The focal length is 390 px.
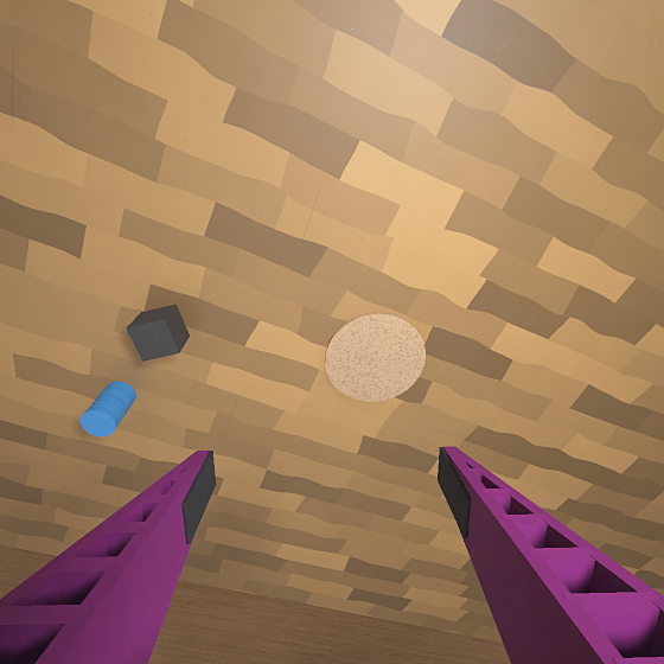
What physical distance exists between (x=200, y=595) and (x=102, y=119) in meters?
2.26

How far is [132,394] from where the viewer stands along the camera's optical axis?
367 mm

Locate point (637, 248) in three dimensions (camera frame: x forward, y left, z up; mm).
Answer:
(336, -265, 72)

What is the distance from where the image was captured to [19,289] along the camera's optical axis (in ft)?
1.06

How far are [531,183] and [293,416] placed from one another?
298mm

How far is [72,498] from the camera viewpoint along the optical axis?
0.43 metres

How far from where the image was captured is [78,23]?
249mm

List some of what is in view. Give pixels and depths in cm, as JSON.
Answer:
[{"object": "coaster", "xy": [375, 357], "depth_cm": 36.6}, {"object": "block", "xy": [158, 332], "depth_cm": 31.2}, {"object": "cylinder", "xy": [108, 409], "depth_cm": 33.4}]

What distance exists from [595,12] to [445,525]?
1.672 ft

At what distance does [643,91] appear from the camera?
11.14 inches

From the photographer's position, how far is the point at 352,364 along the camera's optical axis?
0.37 m

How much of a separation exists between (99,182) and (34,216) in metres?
0.06

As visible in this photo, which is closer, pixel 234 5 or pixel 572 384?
pixel 234 5

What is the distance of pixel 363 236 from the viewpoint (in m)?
0.32

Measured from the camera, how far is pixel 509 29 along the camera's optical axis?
0.26 m

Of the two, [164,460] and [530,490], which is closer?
[164,460]

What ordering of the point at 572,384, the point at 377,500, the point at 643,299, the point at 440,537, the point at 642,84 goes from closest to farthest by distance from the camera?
1. the point at 642,84
2. the point at 643,299
3. the point at 572,384
4. the point at 377,500
5. the point at 440,537

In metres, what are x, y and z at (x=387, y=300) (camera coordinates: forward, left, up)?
(0.345, -0.049, 0.028)
